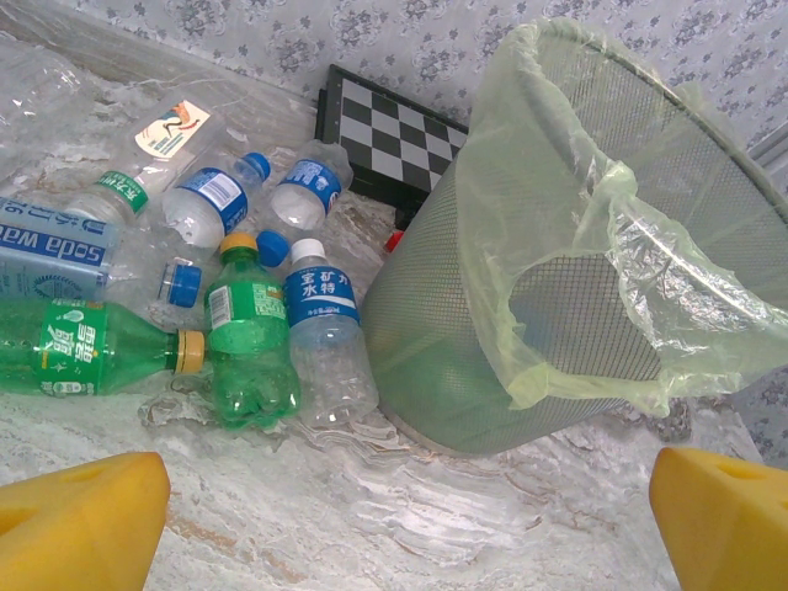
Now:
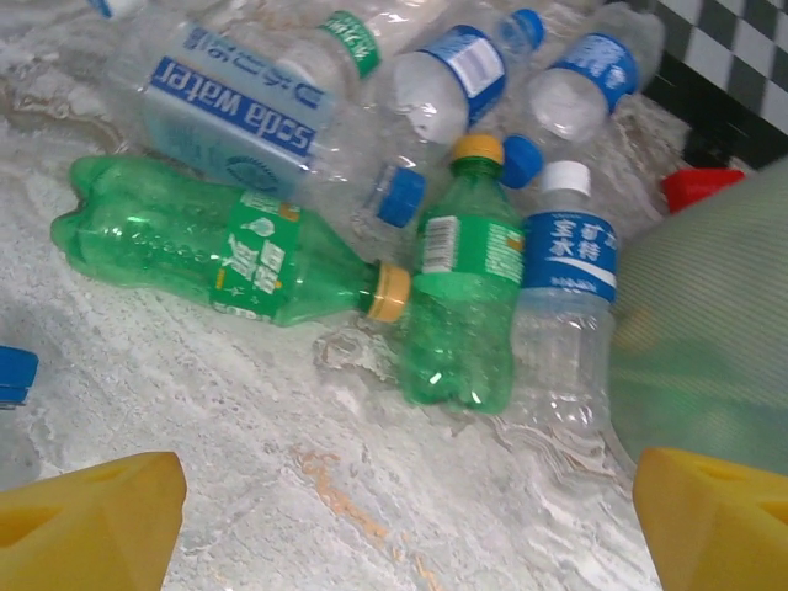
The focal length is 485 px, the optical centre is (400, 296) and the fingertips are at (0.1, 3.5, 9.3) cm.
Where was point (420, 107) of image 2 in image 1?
[183, 221]
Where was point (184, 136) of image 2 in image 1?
out of view
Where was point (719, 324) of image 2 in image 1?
[426, 313]
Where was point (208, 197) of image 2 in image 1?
[23, 306]
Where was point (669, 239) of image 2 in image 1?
[386, 274]
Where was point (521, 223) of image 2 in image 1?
[280, 283]
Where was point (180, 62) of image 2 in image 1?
out of view
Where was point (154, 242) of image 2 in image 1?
out of view
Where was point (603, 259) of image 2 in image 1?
[339, 290]
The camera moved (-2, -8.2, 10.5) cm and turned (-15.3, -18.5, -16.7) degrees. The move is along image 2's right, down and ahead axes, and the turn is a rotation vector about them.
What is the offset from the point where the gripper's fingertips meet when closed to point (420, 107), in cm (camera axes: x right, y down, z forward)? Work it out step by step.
In image 1: (183, 221)
Lens distortion: small
Without the rotation = (183, 221) rotated by (15.3, 18.5, 16.7) degrees = (389, 53)
Disparity in y = 53 - 107 = -54 px
Pixels from centre = 53 - 296 = -243 px
Depth = (focal length · move down - pixels from centre · move ahead) / disparity = (485 · (-8.2) - (-243) · 10.5) / (-54) = (-3977 - (-2551.5)) / (-54) = -1425.5 / (-54) = 26.4 cm
Right of the camera = (x - centre x) · depth / focal length = (420 - 400) · 26.4 / 485 = 1.1 cm
Down from the camera = (y - centre y) · depth / focal length = (107 - 296) · 26.4 / 485 = -10.3 cm
Offset = (right, down, depth) - fingertips = (1.1, -10.3, 26.4) - (0.1, 3.5, 9.3) = (1.0, -13.8, 17.1) cm
Between the fingers? no
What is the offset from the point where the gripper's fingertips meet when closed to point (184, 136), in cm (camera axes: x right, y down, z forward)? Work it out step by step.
In image 1: out of view, so can't triangulate
Depth by eye ≈ 23.2 cm
Right of the camera = (x - centre x) · depth / focal length = (184 - 400) · 23.2 / 485 = -10.3 cm
Down from the camera = (y - centre y) · depth / focal length = (136 - 296) · 23.2 / 485 = -7.7 cm
Offset = (right, down, depth) - fingertips = (-10.3, -7.7, 23.2) - (0.1, 3.5, 9.3) = (-10.4, -11.2, 13.9) cm
Between the fingers? no
